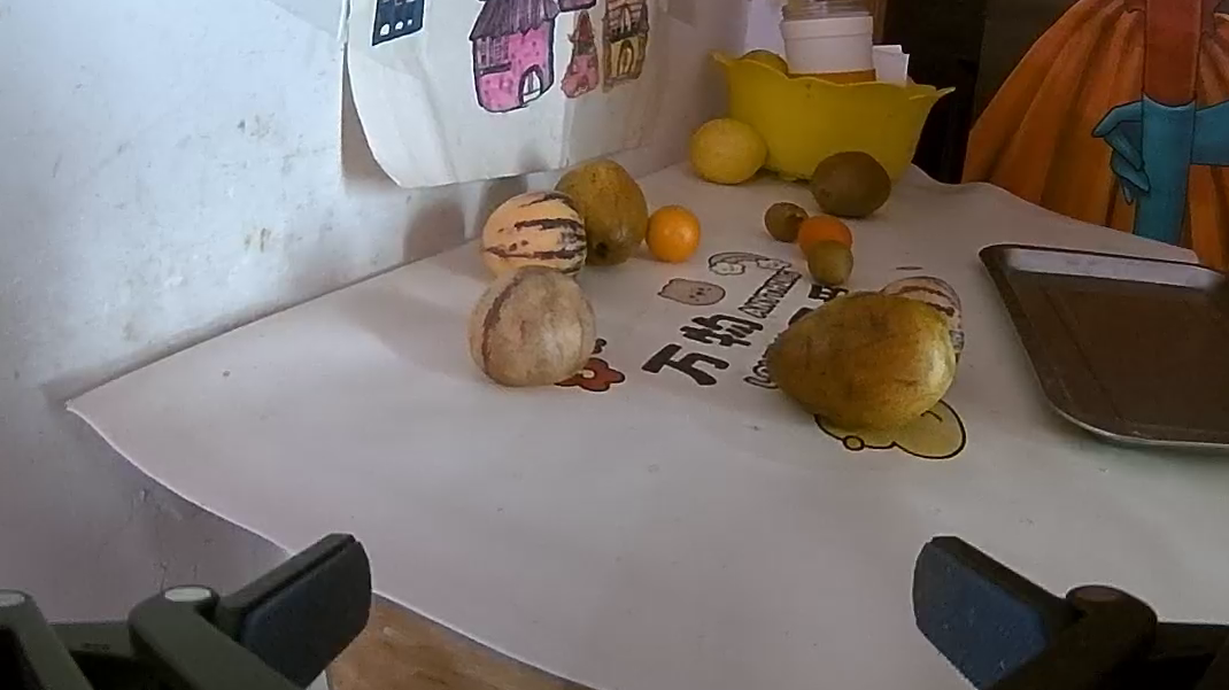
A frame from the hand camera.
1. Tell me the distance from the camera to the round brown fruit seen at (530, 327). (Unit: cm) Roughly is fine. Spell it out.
Thirty-one centimetres
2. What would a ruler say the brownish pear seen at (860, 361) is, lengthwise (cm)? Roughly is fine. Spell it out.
Seven centimetres
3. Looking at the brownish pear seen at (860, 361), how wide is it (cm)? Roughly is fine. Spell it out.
Five centimetres
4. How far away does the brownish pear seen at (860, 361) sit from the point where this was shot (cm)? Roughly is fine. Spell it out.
Thirty centimetres
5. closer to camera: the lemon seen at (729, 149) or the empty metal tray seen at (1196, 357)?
The empty metal tray
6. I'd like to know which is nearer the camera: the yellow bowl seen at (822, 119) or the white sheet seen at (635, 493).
The white sheet
